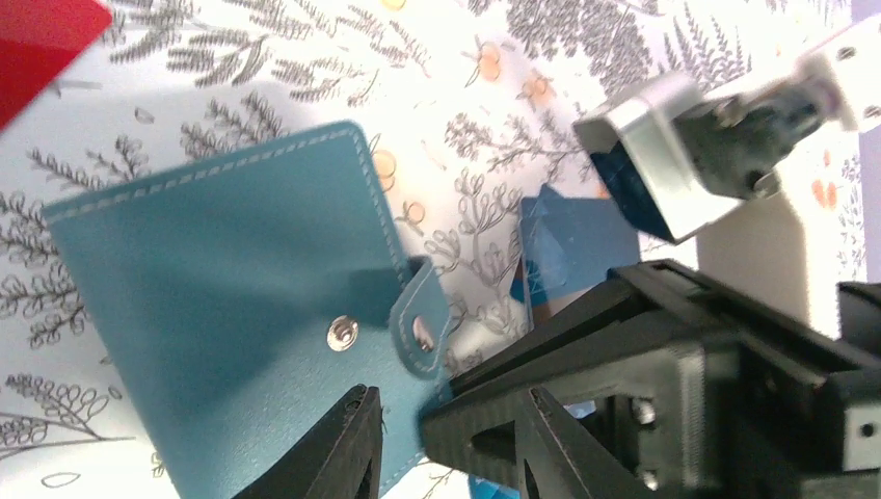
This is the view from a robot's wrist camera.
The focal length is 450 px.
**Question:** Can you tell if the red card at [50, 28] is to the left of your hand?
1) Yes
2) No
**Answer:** 1

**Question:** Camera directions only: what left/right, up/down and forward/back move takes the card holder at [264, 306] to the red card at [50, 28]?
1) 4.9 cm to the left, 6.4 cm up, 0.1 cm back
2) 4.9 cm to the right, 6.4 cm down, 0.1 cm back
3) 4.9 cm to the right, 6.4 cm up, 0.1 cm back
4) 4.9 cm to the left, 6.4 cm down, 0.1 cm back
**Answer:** 1

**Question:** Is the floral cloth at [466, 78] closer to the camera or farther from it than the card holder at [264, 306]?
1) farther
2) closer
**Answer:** 1

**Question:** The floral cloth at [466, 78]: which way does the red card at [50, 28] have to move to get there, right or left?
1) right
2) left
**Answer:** 1

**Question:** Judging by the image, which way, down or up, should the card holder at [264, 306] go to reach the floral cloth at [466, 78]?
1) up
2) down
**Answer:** 1

